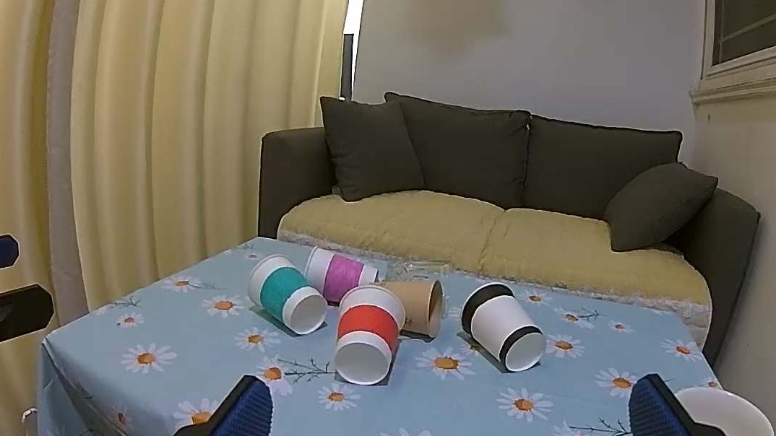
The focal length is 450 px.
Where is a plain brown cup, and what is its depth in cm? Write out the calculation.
Location: (418, 305)
Opposite edges: (412, 335), (413, 280)
Span in pixels = sqrt((413 - 412)^2 + (335 - 280)^2) = 55 px
Physical span: about 6.5 cm
Distance from the camera = focal length * physical span / span in pixels = 450 * 6.5 / 55 = 53.2 cm
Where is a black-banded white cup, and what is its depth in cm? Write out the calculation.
Location: (503, 327)
Opposite edges: (472, 292), (529, 368)
Span in pixels = sqrt((529 - 472)^2 + (368 - 292)^2) = 95 px
Physical span: about 11.0 cm
Distance from the camera = focal length * physical span / span in pixels = 450 * 11.0 / 95 = 52.1 cm
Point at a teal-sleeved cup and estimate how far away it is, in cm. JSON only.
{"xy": [287, 294], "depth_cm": 48.9}
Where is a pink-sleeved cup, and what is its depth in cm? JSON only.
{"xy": [339, 273], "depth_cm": 56.8}
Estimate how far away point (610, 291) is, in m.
0.974
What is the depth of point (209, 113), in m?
1.118
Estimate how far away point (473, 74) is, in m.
1.620
